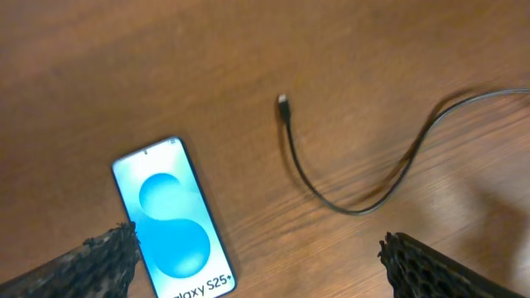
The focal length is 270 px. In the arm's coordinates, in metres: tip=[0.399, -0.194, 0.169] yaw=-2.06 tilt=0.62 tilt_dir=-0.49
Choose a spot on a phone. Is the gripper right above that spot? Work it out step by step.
Phone: pixel (188, 266)
Spot straight below the gripper: (263, 211)
Offset right in the picture ≈ -0.072 m
Offset up in the picture ≈ -0.053 m
Picture right, in the arm's axes = (cos(yaw), sin(yaw)) = (cos(-2.06), sin(-2.06)) = (-0.470, -0.883)
Picture up, in the arm's axes = (-sin(yaw), cos(yaw)) = (0.883, -0.470)
Move = offset right * picture right + offset up * picture up = -0.072 * (-0.470, -0.883) + (-0.053) * (0.883, -0.470) = (-0.013, 0.088) m
Target = tip + move = (0.399, -0.194) + (-0.013, 0.088) = (0.386, -0.106) m
Distance to move = sqrt((-0.013)^2 + 0.088^2) = 0.089 m
Lined up (within 0.02 m)? 0.089 >= 0.02, so no
